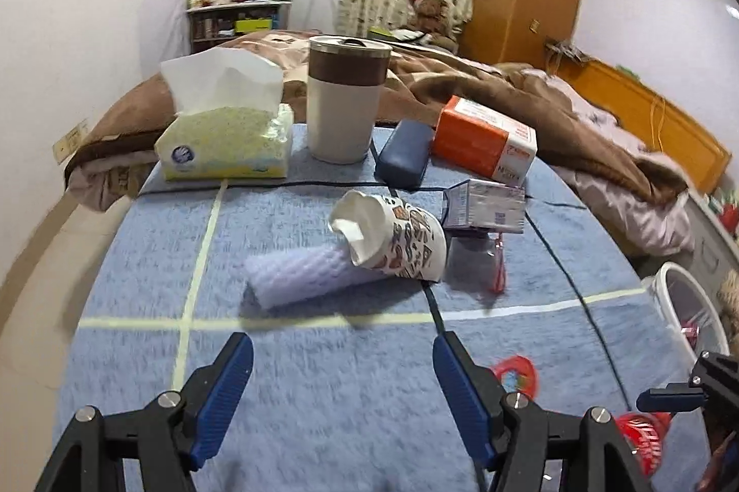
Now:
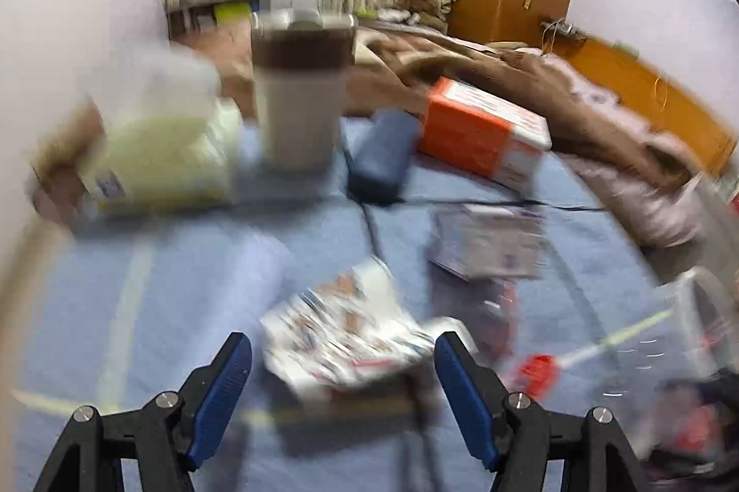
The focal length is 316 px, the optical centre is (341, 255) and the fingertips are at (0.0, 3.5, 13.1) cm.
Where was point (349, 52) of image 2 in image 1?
[385, 68]
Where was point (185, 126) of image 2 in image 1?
[251, 114]
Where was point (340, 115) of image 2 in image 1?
[374, 119]
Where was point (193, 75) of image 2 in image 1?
[261, 75]
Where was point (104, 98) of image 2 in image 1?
[180, 84]
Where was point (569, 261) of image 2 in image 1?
[552, 239]
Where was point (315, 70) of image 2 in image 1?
[359, 81]
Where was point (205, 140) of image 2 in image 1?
[268, 127]
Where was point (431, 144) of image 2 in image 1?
[443, 148]
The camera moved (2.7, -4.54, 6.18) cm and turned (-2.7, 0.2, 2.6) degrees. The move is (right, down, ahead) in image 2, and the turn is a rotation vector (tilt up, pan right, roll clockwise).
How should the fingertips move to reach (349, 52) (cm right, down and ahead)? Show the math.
In image 1: (385, 68)
Lens distortion: too large to triangulate
Depth by eye ≈ 20.5 cm
Right of the camera ≈ 0.6 cm
Down from the camera ≈ -15.6 cm
Offset = (right, down, depth) - fingertips = (0.6, -15.6, 20.5) - (0.0, 3.5, 13.1) = (0.6, -19.1, 7.4) cm
Would closing now pinch that exact spot? no
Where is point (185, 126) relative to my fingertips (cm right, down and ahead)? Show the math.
In image 1: (251, 114)
Lens distortion: too large to triangulate
Depth by eye ≈ 20.6 cm
Right of the camera ≈ -12.1 cm
Down from the camera ≈ -10.0 cm
Offset = (right, down, depth) - fingertips = (-12.1, -10.0, 20.6) - (0.0, 3.5, 13.1) = (-12.1, -13.5, 7.5) cm
Would closing now pinch that exact spot? no
